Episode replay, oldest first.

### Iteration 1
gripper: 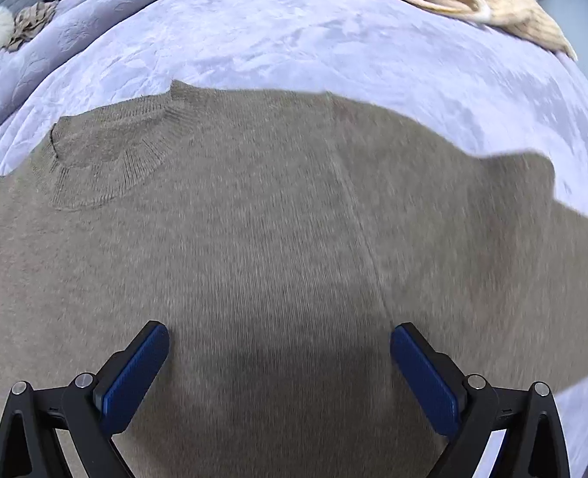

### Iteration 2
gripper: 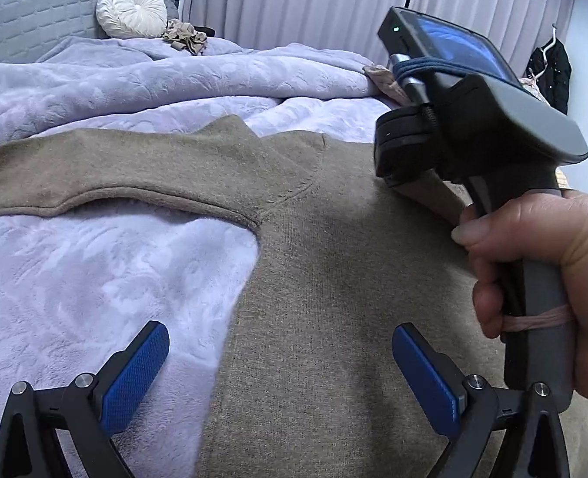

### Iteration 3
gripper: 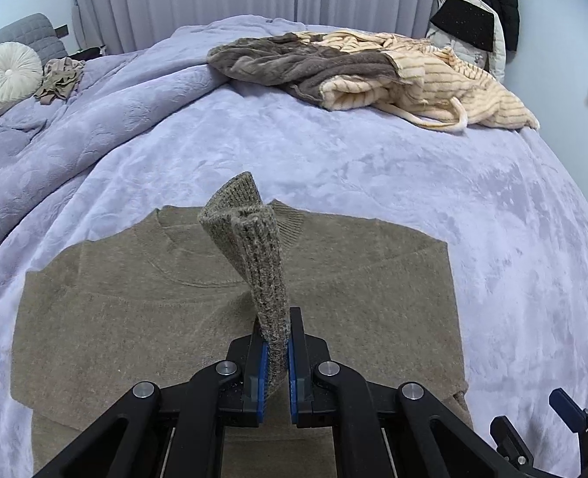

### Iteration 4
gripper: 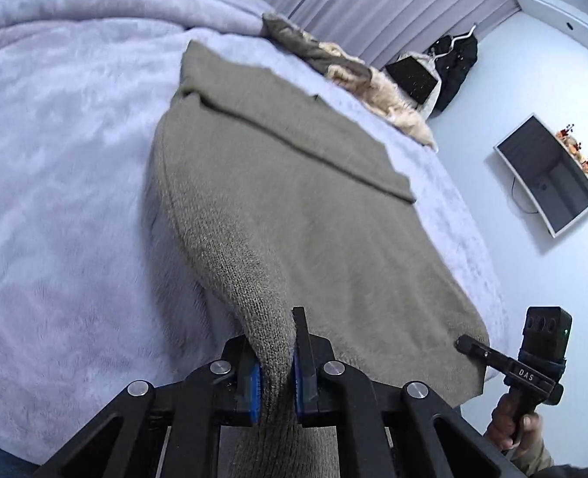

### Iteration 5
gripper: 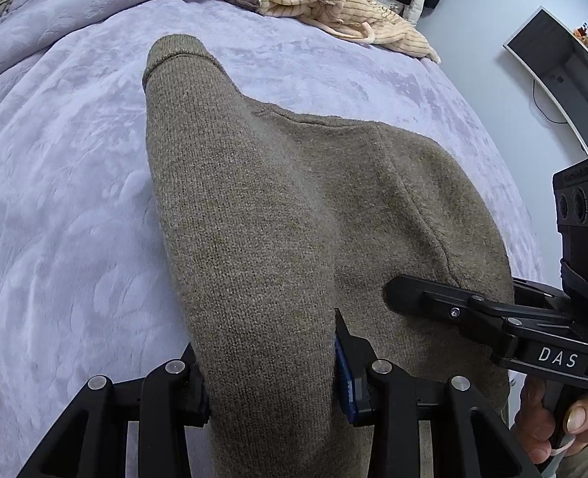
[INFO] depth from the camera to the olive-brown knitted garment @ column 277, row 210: 0.091 m.
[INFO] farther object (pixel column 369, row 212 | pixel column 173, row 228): Pixel column 369, row 212.
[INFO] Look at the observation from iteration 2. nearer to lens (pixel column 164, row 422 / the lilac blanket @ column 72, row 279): Pixel column 164, row 422.
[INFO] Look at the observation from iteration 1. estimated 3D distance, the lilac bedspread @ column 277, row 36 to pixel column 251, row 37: 0.022 m.
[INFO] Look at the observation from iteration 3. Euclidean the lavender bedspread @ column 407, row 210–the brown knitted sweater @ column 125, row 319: 0.315 m.
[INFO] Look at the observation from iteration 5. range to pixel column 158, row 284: 0.164 m.
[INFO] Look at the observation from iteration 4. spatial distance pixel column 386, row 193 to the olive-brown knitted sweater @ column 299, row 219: 0.225 m.
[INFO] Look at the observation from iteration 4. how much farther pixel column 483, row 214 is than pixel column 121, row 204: 1.246 m.
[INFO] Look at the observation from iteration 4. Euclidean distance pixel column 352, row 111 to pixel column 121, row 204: 0.591 m.
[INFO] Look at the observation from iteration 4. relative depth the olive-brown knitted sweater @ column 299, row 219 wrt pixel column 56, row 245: 0.138 m.
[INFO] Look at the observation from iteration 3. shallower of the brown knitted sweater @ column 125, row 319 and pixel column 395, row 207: The brown knitted sweater @ column 125, row 319.
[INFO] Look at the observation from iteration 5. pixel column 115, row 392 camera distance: 0.058 m.
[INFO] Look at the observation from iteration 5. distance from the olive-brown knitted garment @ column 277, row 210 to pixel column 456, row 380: 0.082 m.
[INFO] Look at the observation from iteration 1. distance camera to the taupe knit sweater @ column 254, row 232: 0.122 m.
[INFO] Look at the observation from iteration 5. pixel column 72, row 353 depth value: 0.118 m.
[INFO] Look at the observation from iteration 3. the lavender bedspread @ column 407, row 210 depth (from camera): 0.288 m.
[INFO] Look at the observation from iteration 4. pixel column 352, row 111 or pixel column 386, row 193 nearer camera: Pixel column 386, row 193.
